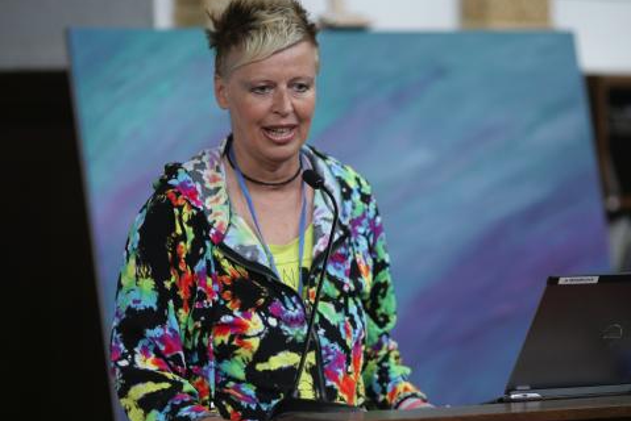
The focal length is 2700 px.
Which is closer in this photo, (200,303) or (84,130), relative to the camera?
(200,303)

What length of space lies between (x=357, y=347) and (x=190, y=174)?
1.59 feet

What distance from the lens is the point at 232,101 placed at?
5.47 meters

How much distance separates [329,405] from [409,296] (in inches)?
196

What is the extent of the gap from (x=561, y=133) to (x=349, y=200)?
15.1 ft

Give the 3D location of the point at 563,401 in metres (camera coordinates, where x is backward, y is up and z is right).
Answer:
(-4.71, -0.33, 0.43)

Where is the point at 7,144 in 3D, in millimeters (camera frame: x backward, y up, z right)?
(-10522, 258, -1198)

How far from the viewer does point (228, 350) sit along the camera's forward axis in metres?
5.18

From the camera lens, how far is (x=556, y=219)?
1002 cm

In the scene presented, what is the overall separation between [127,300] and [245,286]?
0.24 metres

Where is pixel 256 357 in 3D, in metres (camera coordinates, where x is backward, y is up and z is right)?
(-5.18, -0.28, -0.11)

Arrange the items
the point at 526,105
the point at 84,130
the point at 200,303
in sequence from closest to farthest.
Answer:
the point at 200,303
the point at 84,130
the point at 526,105

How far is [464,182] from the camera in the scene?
9.73 meters

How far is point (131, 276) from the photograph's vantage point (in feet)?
17.0

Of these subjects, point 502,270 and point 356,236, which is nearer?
point 356,236

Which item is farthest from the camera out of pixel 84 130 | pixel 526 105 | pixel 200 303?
pixel 526 105

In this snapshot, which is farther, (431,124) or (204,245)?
(431,124)

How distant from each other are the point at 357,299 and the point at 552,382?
28.9 inches

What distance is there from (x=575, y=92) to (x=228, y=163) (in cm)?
477

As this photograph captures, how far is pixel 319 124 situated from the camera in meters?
9.27

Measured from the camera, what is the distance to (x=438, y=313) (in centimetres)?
944

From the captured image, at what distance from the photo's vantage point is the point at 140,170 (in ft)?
28.1

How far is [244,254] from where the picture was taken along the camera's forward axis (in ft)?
17.2
